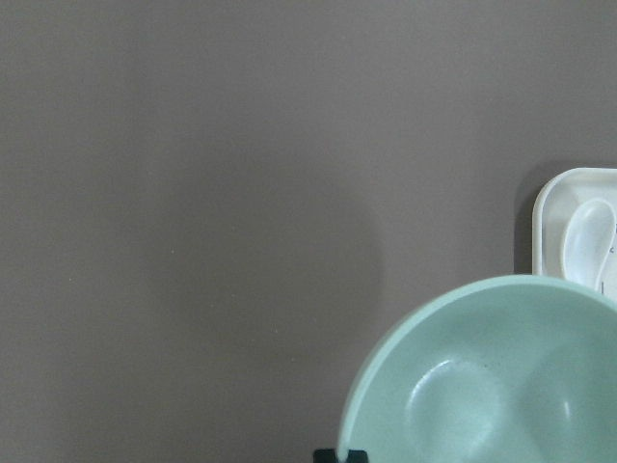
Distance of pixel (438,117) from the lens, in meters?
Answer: Estimated at 0.299m.
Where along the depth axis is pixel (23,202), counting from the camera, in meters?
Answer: Its depth is about 0.263m.
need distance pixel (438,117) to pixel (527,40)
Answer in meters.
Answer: roughly 0.086m
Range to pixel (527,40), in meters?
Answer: Somewhere near 0.308m.
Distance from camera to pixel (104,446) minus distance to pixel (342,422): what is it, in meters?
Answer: Around 0.092m deeper.
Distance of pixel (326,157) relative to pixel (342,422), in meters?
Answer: Roughly 0.167m in a straight line.
